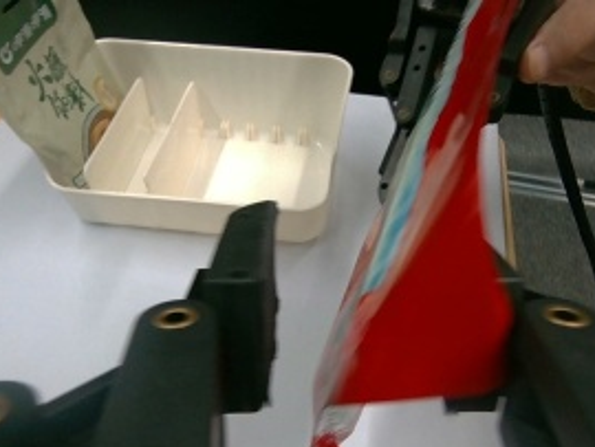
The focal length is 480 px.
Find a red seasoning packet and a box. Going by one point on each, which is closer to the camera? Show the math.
Red seasoning packet: at (419, 333), depth ≈ 7.8 cm
Box: at (221, 139), depth ≈ 46.5 cm
Comparison: 7.8 < 46.5
Answer: red seasoning packet
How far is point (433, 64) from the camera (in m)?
0.239
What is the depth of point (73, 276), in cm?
37.8
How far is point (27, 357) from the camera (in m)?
0.337
